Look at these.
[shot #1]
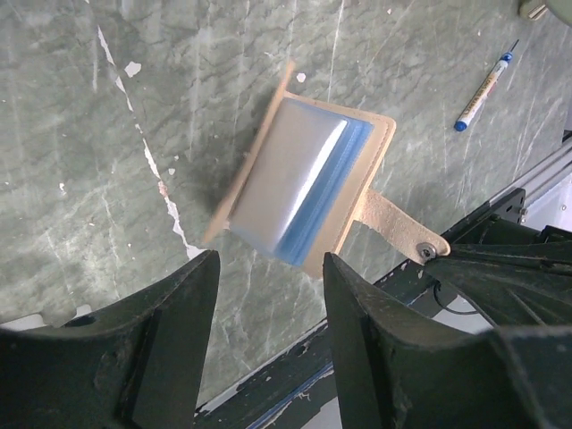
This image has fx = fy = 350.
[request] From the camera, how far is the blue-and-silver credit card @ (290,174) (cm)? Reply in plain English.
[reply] Roughly 20.6 centimetres from the viewpoint.
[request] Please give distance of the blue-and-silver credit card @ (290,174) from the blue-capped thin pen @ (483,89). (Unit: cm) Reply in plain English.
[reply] I get 28.4 centimetres.
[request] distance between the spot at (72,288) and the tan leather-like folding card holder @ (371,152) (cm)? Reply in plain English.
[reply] The distance is about 18.9 centimetres.
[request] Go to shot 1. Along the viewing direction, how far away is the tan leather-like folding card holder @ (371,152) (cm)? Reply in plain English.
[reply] About 19.3 centimetres from the camera.
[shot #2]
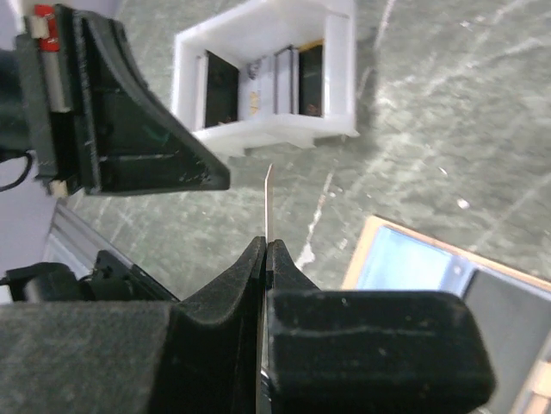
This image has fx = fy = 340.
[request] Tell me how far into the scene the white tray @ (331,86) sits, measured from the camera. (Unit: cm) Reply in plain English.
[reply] Looks like 28.9 centimetres.
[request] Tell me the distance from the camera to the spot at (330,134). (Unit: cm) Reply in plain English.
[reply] Looks like 32.2 centimetres.
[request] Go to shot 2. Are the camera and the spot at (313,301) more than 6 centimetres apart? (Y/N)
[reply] N
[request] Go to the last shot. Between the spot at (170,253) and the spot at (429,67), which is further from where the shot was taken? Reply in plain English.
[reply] That's the spot at (170,253).
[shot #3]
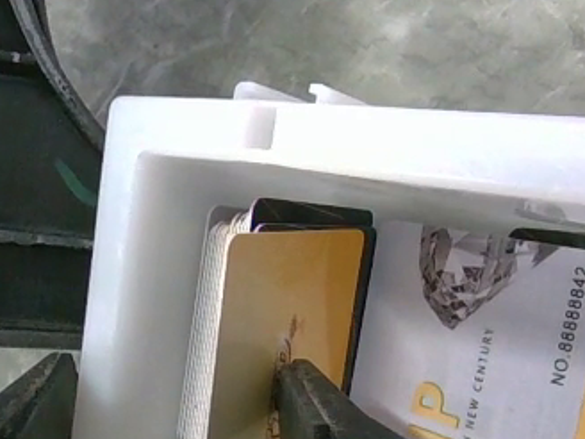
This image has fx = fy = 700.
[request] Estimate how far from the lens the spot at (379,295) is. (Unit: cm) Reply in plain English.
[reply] About 17.5 centimetres.
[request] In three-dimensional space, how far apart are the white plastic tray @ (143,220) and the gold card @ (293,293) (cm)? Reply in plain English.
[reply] It's about 3.5 centimetres.
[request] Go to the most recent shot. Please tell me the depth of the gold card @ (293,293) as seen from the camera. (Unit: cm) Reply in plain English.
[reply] The depth is 14.5 centimetres.
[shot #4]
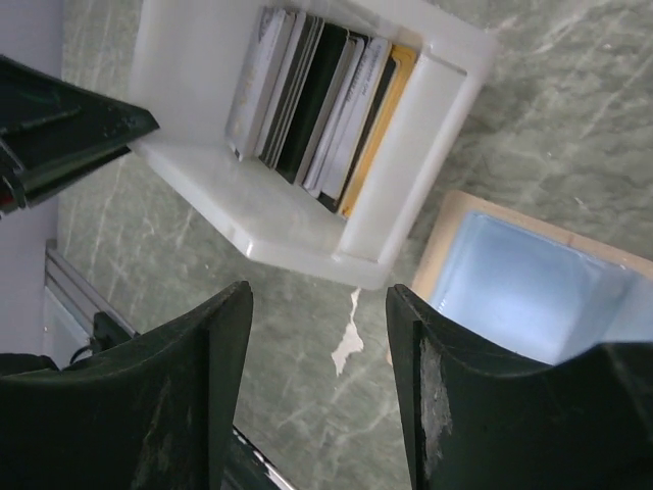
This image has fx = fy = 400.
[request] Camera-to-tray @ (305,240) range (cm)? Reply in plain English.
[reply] Its depth is about 18.7 centimetres.
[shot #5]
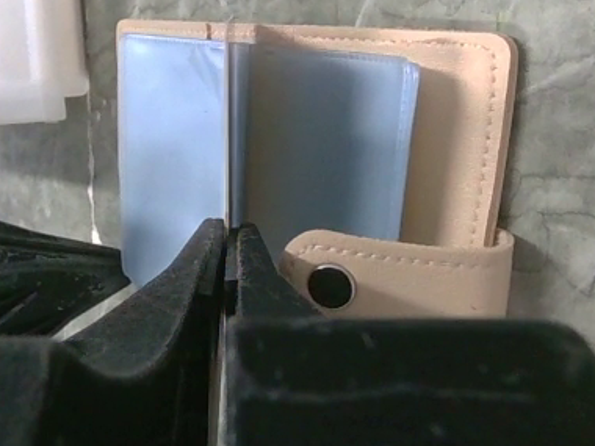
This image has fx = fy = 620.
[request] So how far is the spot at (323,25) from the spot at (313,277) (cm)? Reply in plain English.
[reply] About 7.2 centimetres.
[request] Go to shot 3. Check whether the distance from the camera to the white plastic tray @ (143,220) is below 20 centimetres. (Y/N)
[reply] Y
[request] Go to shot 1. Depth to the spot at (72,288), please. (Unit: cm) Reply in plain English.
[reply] Somewhere near 20.4 centimetres.
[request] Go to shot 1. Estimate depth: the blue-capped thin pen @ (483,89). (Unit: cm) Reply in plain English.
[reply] Estimated at 36.7 centimetres.
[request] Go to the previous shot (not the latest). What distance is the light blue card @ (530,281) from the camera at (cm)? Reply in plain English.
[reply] The depth is 17.2 centimetres.
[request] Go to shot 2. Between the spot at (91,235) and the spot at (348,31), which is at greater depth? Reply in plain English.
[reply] The more distant is the spot at (91,235).
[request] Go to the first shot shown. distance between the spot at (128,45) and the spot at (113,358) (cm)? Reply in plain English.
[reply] 17.5 centimetres
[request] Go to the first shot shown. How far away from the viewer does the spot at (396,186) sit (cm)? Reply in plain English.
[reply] Roughly 34.6 centimetres.
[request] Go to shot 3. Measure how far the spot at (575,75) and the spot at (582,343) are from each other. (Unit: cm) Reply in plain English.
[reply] 6.1 centimetres
